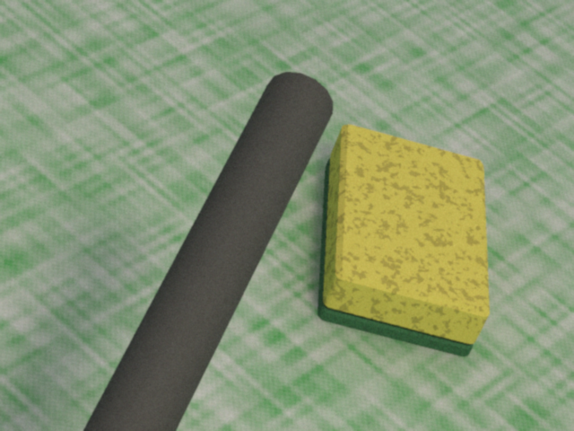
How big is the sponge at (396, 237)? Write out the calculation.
Actual span ≈ 6.7 cm
Endpoints: (322, 218), (487, 261)
Span in pixels = √((487 − 322)² + (261 − 218)²) = 171 px
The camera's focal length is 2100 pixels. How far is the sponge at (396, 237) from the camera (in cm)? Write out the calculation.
Depth = focal length × actual span ÷ span in pixels = 2100 × 6.7 ÷ 171 = 82.3 cm
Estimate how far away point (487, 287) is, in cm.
78.1
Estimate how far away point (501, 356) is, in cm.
79.2
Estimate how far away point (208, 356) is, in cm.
57.1
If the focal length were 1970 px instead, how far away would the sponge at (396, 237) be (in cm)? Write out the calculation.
Depth = focal length × actual span ÷ span in pixels = 1970 × 6.7 ÷ 171 = 77.2 cm
